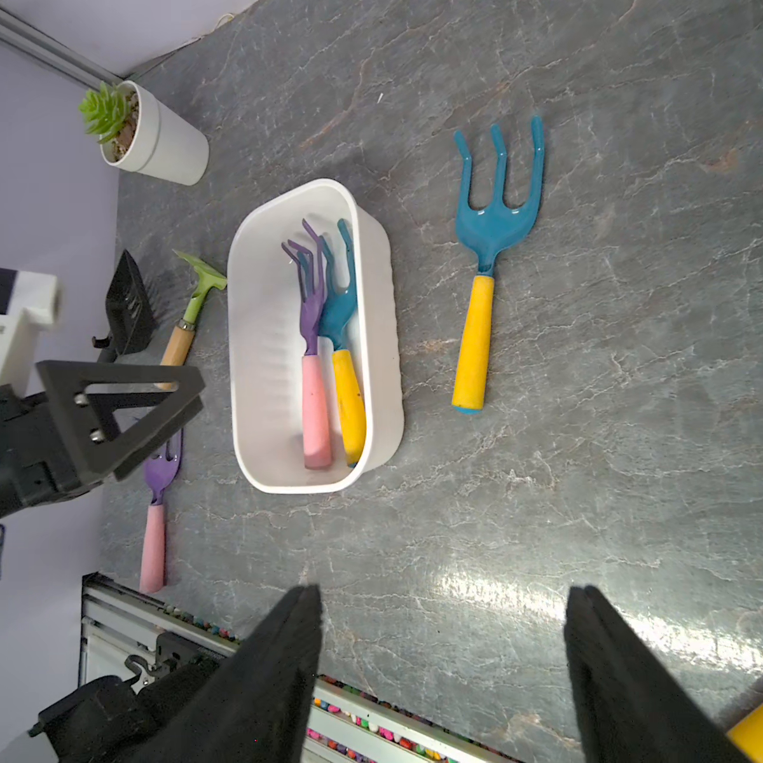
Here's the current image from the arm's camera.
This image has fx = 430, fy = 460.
- TCP to the pink handle at (318, 456) along tool axis (cm): 26.0
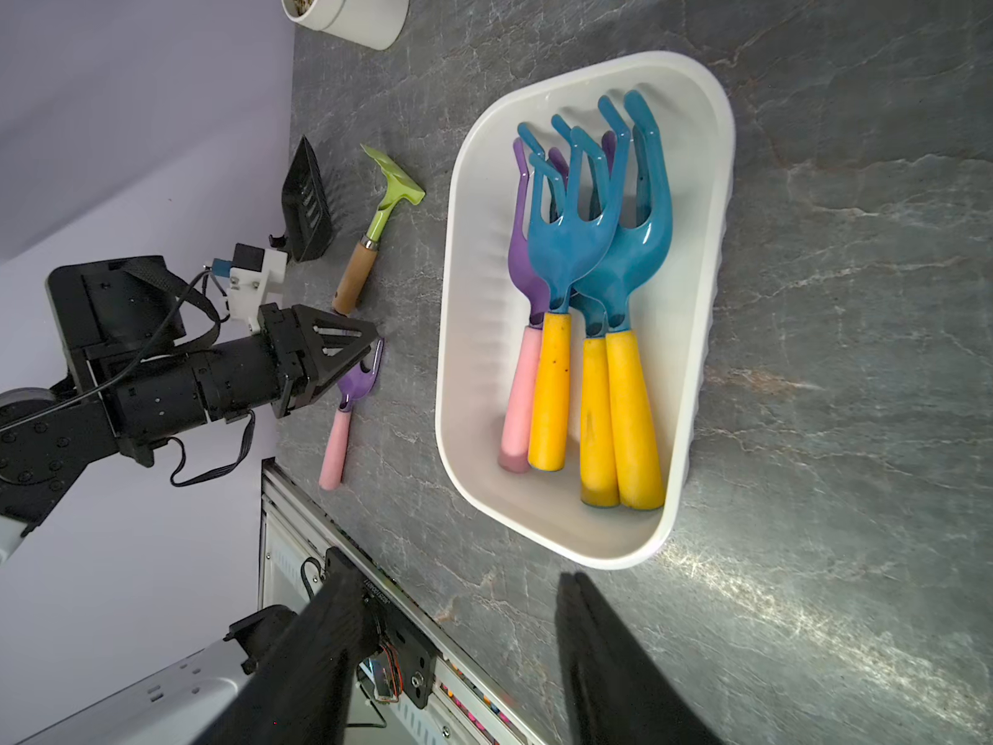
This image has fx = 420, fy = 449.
- TCP to the white storage box at (609, 539) along tool axis (cm): 10.9
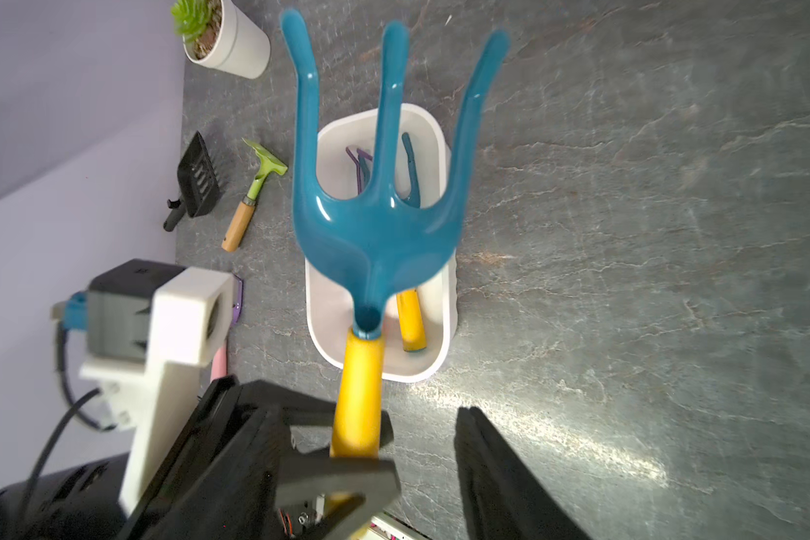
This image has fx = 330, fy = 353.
- TCP to the handle at (247, 207) along tool axis (cm): 40.0
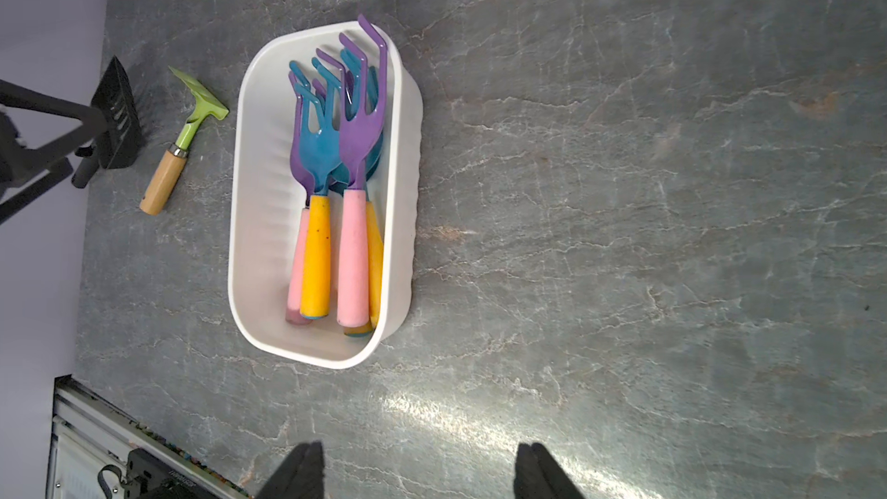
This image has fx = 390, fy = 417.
- TCP to the white storage box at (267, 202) along tool axis (cm): 28.4
